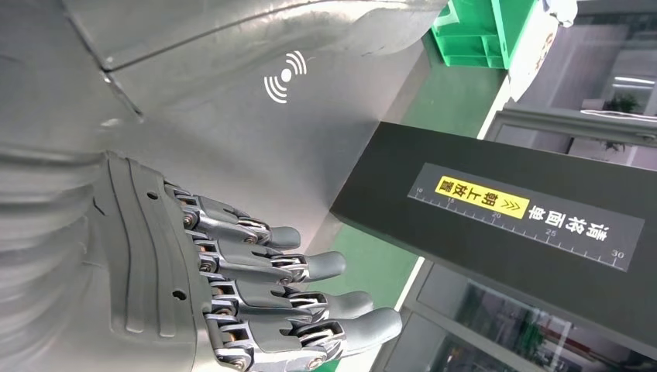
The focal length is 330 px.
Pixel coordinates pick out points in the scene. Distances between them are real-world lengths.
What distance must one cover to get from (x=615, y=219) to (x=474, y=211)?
112mm

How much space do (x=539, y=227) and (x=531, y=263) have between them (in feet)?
0.116

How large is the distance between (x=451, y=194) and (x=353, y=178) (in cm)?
12.9

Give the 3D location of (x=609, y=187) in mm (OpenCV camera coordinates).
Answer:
(251, -3, 294)

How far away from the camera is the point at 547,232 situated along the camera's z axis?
0.987ft

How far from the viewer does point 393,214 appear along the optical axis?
0.387 m

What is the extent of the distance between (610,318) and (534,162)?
152mm

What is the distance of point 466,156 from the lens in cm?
37.6

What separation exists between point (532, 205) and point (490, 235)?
4.8 cm

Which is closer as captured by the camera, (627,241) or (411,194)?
(627,241)

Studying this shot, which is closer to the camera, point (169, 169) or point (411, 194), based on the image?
point (169, 169)

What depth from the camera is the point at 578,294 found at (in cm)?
26.9

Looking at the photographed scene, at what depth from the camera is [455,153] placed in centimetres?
38.4

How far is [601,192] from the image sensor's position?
29.4 centimetres

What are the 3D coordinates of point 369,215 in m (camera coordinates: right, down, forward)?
(0.050, 0.030, 0.403)

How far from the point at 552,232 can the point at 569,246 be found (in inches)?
0.68

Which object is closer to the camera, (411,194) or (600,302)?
(600,302)

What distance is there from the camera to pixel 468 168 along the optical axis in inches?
14.49

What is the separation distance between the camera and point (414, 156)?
0.410 meters

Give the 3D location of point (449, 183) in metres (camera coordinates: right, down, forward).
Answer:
(0.135, -0.008, 0.371)

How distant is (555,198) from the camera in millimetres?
310
